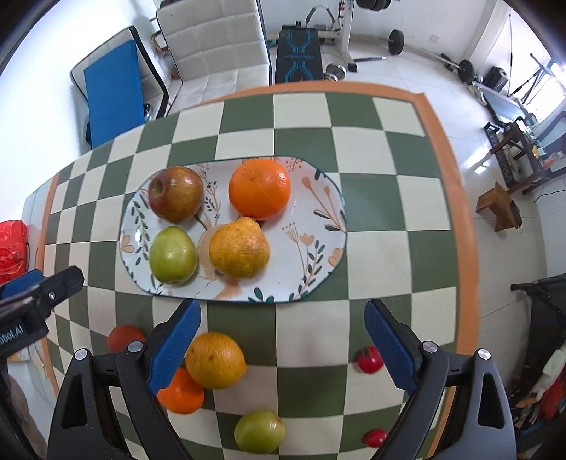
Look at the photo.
1. What is the distance between the camera and the plate at 318,198?
a. 11.4 centimeters
b. 46.4 centimeters
c. 23.0 centimeters
c
2. How long would a straight line from the checkered table at 375,198 to the plate at 318,198 be?
a. 14.8 centimeters
b. 7.4 centimeters
b
3. Measure the straight-line distance from the spot at pixel 190,187 to the spot at pixel 290,357.
a. 21.1 centimeters
b. 9.8 centimeters
a
4. Range to the checkered table at 375,198?
a. 24.2 centimeters
b. 45.2 centimeters
a
5. Q: distance between the spot at pixel 382,165 and the spot at pixel 419,218?
a. 8.3 centimeters
b. 4.0 centimeters
c. 0.9 centimeters
d. 1.9 centimeters
a
6. how far the spot at pixel 167,217 from the spot at pixel 369,415
a. 33.5 centimeters
b. 18.6 centimeters
a
